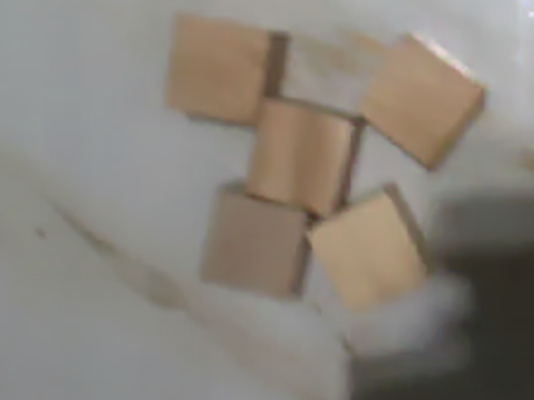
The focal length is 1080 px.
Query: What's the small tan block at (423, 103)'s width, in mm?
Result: 31 millimetres
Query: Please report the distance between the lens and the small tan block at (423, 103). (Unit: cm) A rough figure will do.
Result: 33 centimetres
